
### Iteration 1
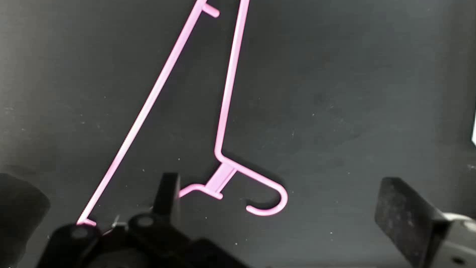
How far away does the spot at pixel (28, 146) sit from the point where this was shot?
I'd say 40.1 centimeters.

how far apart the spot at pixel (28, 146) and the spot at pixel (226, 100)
About 23.2 centimeters.


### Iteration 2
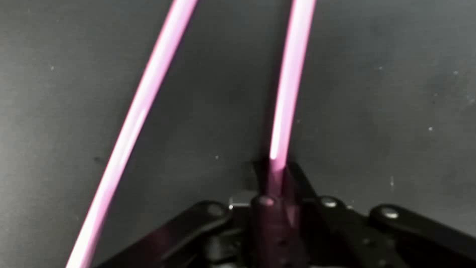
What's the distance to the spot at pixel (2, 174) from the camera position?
Close to 16.8 centimeters.


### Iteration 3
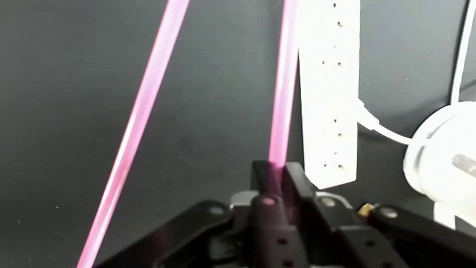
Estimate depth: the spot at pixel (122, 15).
Somewhere near 35.5 centimeters.

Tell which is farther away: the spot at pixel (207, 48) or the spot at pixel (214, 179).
My answer is the spot at pixel (214, 179).

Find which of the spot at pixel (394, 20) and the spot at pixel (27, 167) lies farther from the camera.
The spot at pixel (394, 20) is the farther one.

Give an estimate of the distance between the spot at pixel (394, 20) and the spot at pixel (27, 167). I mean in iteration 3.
They're about 43.9 centimeters apart.


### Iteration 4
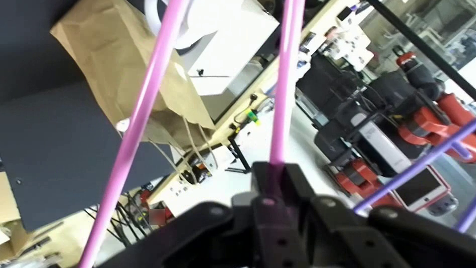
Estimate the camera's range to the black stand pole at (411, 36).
Approximately 85.0 centimeters.

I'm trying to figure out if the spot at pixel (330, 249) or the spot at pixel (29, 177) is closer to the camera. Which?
The spot at pixel (330, 249) is nearer.

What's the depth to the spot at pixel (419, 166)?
Roughly 30.5 centimeters from the viewpoint.

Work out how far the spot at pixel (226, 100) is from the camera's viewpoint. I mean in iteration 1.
37.2 centimeters from the camera.

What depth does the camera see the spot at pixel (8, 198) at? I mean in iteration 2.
17.3 centimeters or so.

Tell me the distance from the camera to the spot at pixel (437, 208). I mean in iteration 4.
It's about 220.4 centimeters away.

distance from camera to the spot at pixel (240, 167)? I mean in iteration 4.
Somewhere near 235.1 centimeters.

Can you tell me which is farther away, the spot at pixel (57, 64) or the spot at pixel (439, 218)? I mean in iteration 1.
That's the spot at pixel (57, 64).

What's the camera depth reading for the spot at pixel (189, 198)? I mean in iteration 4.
Estimated at 260.2 centimeters.

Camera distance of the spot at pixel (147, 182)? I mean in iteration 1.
The camera is 42.8 centimeters from the spot at pixel (147, 182).

